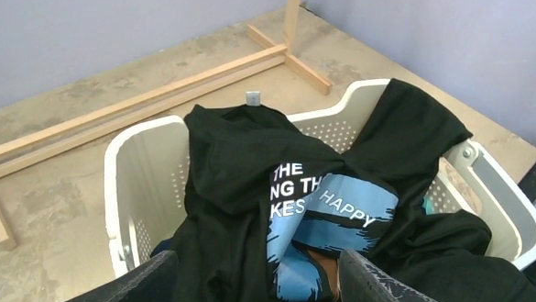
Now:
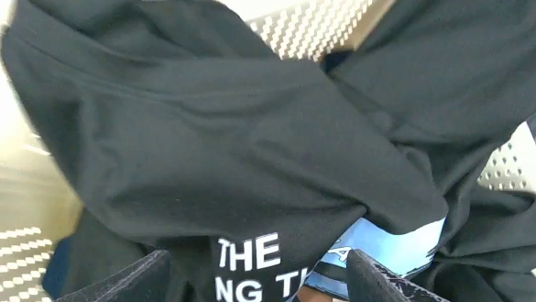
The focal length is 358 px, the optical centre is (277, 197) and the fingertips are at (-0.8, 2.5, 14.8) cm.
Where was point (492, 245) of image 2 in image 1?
[437, 232]
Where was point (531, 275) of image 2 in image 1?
[466, 250]
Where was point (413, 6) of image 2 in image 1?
[374, 123]
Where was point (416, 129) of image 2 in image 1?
[381, 173]
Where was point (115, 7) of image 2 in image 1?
[236, 109]
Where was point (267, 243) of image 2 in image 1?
[296, 165]
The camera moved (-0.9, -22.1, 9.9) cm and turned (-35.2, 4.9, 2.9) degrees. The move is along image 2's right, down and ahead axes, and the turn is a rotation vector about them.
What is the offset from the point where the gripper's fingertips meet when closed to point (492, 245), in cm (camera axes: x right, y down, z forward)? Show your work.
Same point in image 1: (437, 232)
Lens distortion: small
Without the rotation = (437, 232) rotated by (35.2, -4.9, -2.9) degrees = (417, -12)
Parallax in y = -12 - 245 = -257 px
Pixels from centre = -12 - 197 = -209 px
Depth = (focal length × move down - pixels from centre × move ahead) / parallax = (358 × (-22.1) - (-209) × 9.9) / (-257) = (-7911.8 - (-2069.1)) / (-257) = -5842.7 / (-257) = 22.7 cm
Right of the camera ≈ 13.8 cm
Down from the camera ≈ 3.1 cm
Offset = (right, down, depth) - fingertips = (13.8, 3.1, 22.7) - (-0.8, 2.5, 14.8) = (14.6, 0.6, 7.9) cm
If I closed now, would that point be between the fingertips? no
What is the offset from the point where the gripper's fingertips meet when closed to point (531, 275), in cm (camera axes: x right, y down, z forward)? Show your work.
Same point in image 1: (466, 250)
Lens distortion: small
Without the rotation = (466, 250) rotated by (35.2, -4.9, -2.9) degrees = (443, 9)
Parallax in y = 9 - 275 = -266 px
Pixels from centre = 9 - 197 = -188 px
Depth = (focal length × move down - pixels from centre × move ahead) / parallax = (358 × (-22.1) - (-188) × 9.9) / (-266) = (-7911.8 - (-1861.2)) / (-266) = -6050.6 / (-266) = 22.7 cm
Right of the camera ≈ 16.4 cm
Down from the camera ≈ 5.0 cm
Offset = (right, down, depth) - fingertips = (16.4, 5.0, 22.7) - (-0.8, 2.5, 14.8) = (17.2, 2.5, 7.9) cm
If I closed now, would that point be between the fingertips? no
